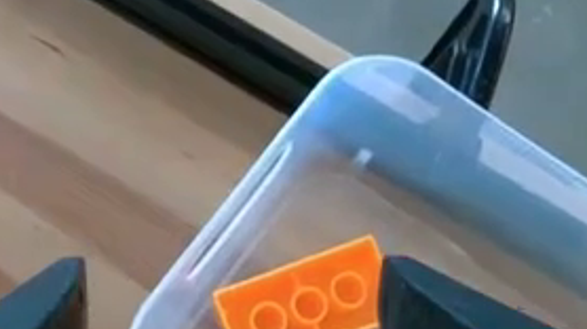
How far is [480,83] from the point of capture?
11.42 inches

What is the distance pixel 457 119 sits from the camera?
243 mm

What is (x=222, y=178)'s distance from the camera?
0.969 feet

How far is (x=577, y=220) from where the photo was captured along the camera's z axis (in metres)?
0.260

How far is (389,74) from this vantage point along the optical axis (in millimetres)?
235

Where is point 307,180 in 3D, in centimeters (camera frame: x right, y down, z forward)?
(0.5, 0.7, 30.1)

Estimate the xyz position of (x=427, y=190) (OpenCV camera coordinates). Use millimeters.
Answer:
(55, 11, 304)

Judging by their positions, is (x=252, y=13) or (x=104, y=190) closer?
(x=104, y=190)

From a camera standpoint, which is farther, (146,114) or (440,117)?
(146,114)

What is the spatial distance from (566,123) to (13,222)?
4.240 ft

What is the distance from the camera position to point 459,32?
32.1cm

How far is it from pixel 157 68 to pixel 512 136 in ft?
0.507

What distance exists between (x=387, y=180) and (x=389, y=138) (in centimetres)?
3.1

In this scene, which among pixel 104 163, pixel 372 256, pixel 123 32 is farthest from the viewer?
pixel 123 32

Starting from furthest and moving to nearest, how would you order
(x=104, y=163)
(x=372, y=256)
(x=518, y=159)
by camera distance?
1. (x=104, y=163)
2. (x=372, y=256)
3. (x=518, y=159)

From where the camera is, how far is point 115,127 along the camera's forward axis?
0.966 ft

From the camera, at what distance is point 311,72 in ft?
0.993

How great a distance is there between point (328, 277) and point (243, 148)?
0.072 metres

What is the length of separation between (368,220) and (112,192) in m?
0.109

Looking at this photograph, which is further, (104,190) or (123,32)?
(123,32)

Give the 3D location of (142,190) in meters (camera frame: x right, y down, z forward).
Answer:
(-0.065, 0.011, 0.287)

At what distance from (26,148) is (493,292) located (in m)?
0.205

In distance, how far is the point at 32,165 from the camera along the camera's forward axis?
0.281 metres
